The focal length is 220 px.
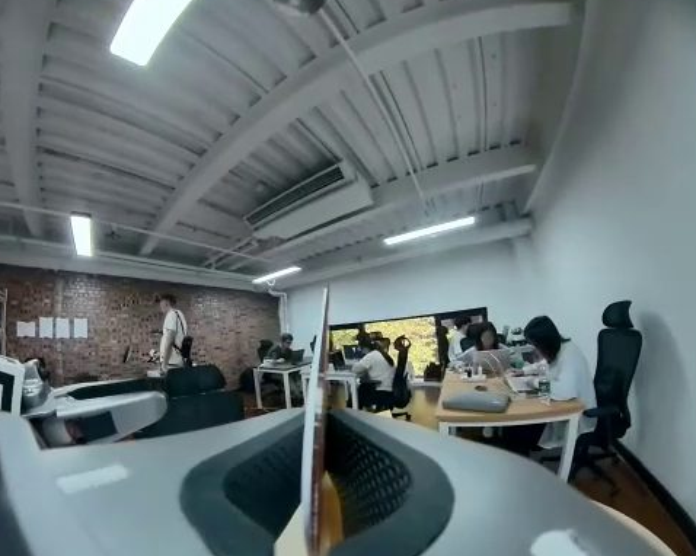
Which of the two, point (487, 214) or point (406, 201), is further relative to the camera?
point (487, 214)

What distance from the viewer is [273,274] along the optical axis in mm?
3910

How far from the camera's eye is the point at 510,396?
40.78 inches

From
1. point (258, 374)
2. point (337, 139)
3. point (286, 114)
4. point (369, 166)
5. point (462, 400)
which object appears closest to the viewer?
point (462, 400)

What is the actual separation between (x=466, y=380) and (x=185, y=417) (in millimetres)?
1847

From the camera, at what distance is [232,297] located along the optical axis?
4542mm

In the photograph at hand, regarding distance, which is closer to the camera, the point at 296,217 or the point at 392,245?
the point at 296,217

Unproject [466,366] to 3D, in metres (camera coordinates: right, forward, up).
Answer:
(1.144, 1.883, -0.809)

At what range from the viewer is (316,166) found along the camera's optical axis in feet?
7.345

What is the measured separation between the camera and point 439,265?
3.996 metres

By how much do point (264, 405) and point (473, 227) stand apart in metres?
4.490

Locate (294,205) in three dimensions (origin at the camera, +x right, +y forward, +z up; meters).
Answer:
(-0.571, 2.340, 0.801)

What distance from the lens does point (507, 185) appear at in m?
2.729

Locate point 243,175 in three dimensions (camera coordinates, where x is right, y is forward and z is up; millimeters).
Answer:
(-1086, 2122, 1125)

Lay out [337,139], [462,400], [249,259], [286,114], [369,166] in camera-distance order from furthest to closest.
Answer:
[249,259]
[369,166]
[337,139]
[286,114]
[462,400]

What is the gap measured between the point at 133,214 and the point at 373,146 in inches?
123.09

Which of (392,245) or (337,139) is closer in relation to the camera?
(337,139)

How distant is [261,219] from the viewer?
2448 mm

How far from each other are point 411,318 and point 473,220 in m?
2.339

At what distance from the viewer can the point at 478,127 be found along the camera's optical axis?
5.927 ft

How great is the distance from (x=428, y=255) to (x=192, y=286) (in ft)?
15.288

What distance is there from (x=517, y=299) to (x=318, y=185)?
11.793 ft

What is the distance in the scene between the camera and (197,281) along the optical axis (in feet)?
12.188
